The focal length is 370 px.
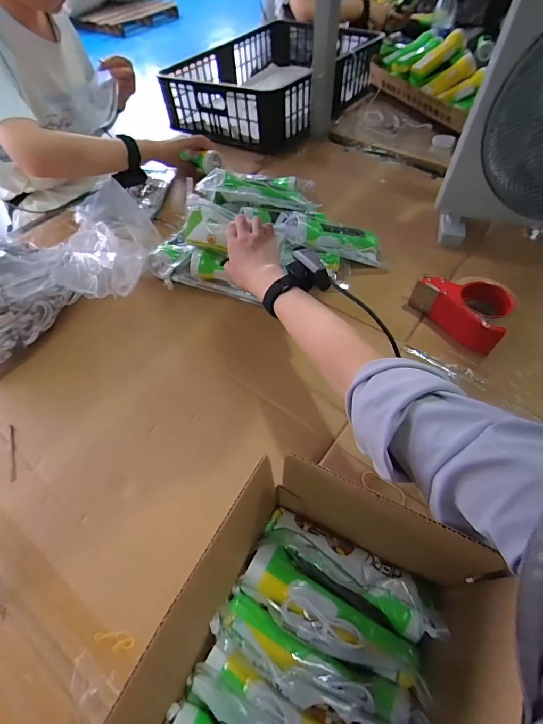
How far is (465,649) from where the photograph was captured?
0.901 feet

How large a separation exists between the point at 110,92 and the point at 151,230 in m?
0.42

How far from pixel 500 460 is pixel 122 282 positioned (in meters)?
0.58

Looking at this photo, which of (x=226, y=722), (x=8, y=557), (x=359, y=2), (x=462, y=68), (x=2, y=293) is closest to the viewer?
(x=226, y=722)

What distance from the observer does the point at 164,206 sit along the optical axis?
2.669 ft

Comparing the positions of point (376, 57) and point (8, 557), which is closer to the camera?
point (8, 557)

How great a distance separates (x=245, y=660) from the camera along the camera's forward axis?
31.8cm

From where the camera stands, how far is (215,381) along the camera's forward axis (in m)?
0.55

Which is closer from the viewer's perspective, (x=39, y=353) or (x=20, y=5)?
(x=39, y=353)

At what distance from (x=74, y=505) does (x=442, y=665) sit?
0.41 m

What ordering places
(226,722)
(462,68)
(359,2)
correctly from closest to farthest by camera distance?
(226,722)
(462,68)
(359,2)

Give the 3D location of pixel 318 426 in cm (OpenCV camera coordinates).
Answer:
(6.3, 8.8, 50.6)

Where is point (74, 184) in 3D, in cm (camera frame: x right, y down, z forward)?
(-49.5, -44.6, 93.9)

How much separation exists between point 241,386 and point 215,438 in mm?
90

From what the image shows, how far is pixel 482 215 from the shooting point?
67.5 centimetres

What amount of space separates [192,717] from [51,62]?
1151 millimetres

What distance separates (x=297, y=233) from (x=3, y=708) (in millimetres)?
679

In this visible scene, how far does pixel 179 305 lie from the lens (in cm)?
63.0

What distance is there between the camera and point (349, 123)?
1.01 meters

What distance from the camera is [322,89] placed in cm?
86.3

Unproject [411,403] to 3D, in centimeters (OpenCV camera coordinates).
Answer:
(11.1, 3.3, 29.8)

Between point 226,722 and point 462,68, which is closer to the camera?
point 226,722

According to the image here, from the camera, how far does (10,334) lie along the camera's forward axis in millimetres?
561
